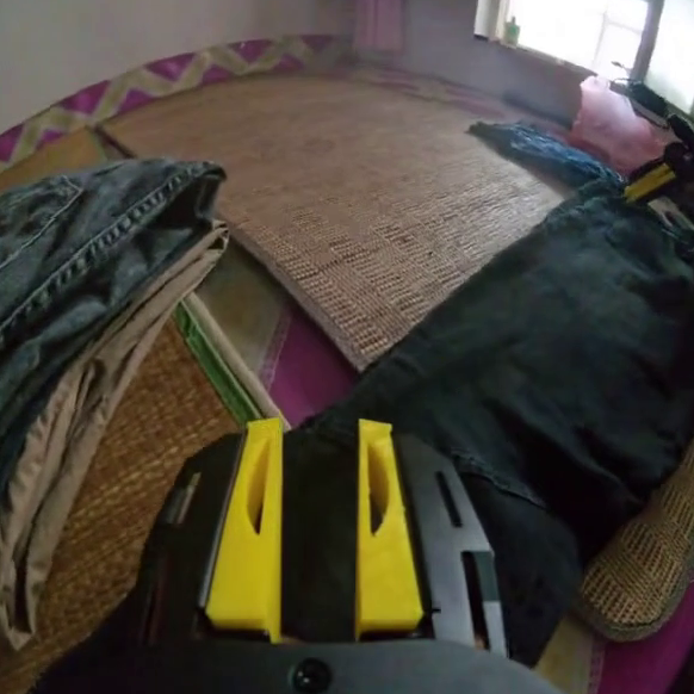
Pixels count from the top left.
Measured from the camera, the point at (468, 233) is 0.423 m away.
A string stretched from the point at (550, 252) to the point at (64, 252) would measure 0.509 m.
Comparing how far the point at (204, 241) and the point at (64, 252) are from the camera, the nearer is the point at (64, 252).
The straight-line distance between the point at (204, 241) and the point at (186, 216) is 0.060 m.
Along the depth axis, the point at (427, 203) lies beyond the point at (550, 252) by 0.065 m.
